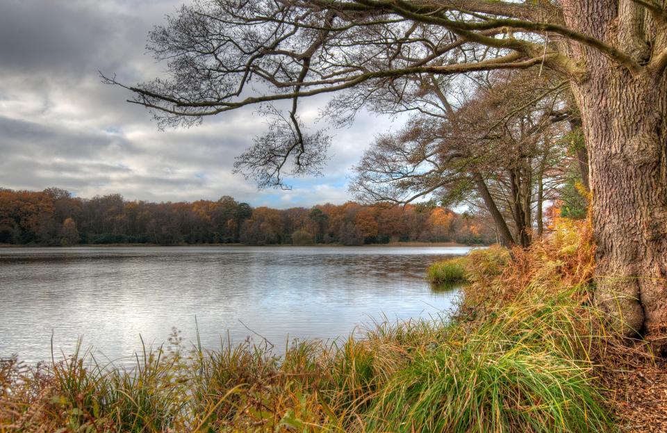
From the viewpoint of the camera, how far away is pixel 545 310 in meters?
4.21

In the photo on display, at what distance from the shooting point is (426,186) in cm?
1221

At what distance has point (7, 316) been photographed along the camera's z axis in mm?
11578

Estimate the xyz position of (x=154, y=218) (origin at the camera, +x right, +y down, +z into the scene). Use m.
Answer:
(-30.87, 0.36, 73.88)

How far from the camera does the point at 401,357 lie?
15.3 feet

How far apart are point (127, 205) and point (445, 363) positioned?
80390 millimetres

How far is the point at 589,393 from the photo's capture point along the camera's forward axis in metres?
2.96

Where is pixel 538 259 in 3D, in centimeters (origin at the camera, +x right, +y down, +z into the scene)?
(288, 60, 600)

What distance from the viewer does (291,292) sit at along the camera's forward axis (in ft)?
56.1

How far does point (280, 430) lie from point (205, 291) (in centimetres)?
1554

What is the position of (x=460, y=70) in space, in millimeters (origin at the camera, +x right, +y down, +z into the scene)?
(1531, -1761, 5168)

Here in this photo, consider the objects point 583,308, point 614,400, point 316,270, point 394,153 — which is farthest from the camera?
point 316,270

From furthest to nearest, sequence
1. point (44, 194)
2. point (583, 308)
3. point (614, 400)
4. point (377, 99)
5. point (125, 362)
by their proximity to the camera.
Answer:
point (44, 194) → point (377, 99) → point (125, 362) → point (583, 308) → point (614, 400)

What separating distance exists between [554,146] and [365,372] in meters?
8.96

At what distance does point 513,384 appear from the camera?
2912mm

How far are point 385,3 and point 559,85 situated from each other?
3.53m

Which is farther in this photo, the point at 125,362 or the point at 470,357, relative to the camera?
the point at 125,362

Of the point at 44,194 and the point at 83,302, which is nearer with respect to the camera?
the point at 83,302

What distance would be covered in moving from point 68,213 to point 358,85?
2945 inches

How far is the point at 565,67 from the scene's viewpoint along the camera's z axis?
4555 millimetres

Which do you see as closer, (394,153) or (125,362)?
(125,362)

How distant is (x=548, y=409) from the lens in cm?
277

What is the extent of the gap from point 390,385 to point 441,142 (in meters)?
8.89
